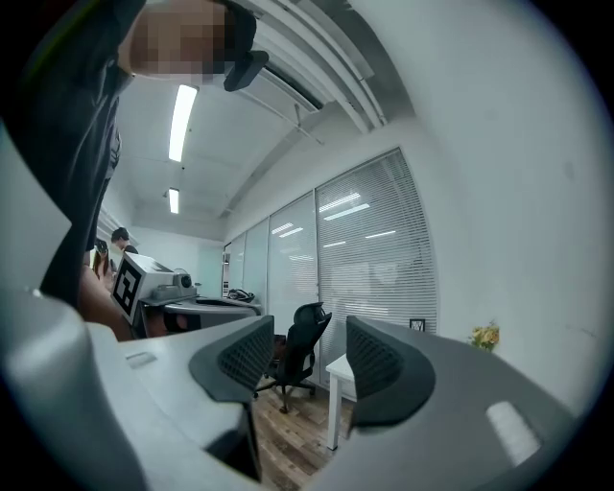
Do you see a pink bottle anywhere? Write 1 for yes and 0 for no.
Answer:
0
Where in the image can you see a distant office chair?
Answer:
(302, 345)
